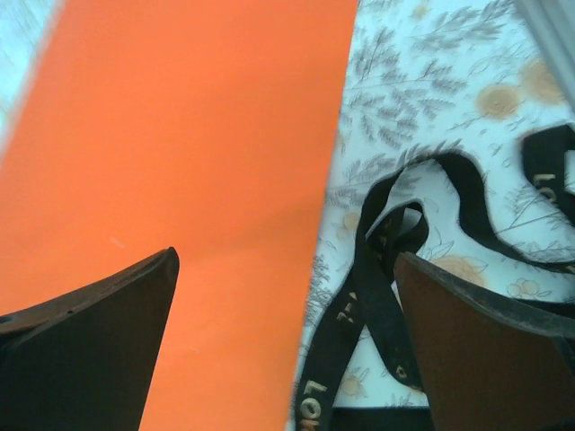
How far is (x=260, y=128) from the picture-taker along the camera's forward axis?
0.276 metres

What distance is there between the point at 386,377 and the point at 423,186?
13.0 cm

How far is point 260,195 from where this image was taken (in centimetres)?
26.2

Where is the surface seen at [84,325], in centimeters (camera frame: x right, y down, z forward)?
(-4.8, 2.6, 8.2)

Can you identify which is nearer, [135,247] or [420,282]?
[420,282]

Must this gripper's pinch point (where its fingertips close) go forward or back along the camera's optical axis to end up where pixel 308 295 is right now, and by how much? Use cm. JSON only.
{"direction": "forward", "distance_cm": 9.0}

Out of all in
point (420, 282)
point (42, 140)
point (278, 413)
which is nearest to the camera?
point (420, 282)

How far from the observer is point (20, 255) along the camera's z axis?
27.6cm

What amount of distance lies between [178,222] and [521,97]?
0.269m

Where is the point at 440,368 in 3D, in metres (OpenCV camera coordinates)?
(0.045, 0.046, 0.105)

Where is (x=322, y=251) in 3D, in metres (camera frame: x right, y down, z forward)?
(0.023, 0.026, 0.246)

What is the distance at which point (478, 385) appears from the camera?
8.4cm

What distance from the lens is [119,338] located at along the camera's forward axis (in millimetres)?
99

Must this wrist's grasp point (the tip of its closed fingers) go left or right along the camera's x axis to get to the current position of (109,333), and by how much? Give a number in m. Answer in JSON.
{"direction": "left", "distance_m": 0.046}

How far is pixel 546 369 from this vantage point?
0.062 metres

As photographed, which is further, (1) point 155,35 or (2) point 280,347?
(1) point 155,35

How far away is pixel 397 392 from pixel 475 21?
282 millimetres

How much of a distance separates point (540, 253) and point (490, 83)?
5.08 inches

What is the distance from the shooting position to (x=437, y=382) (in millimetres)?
108

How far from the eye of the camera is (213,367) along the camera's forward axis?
236 mm

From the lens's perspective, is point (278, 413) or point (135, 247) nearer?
point (278, 413)

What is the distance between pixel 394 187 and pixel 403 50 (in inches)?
4.51

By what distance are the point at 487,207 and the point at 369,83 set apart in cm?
12.6

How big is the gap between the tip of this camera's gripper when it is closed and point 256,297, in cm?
10.4

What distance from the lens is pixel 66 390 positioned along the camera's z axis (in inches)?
3.00

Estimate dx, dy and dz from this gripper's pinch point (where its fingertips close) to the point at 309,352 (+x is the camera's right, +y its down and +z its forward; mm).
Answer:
(14, 68, 72)

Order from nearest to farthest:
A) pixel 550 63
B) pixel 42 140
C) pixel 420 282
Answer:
pixel 420 282 < pixel 550 63 < pixel 42 140
